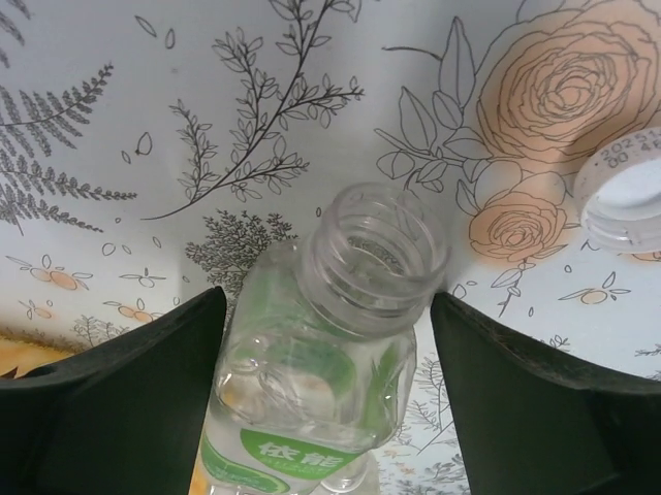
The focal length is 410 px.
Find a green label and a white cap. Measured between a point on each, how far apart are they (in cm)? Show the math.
Green label: at (293, 452), depth ≈ 12.3 cm
White cap: at (625, 200), depth ≈ 10.4 cm
Gap across the image ≈ 11.5 cm
Depth gap = 12.3 - 10.4 = 1.9 cm
Total distance = √(gap across the image² + depth gap²) = √(11.5² + 1.9²) = 11.7 cm
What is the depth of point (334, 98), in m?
0.097
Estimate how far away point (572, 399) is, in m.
0.061
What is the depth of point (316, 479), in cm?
13.7
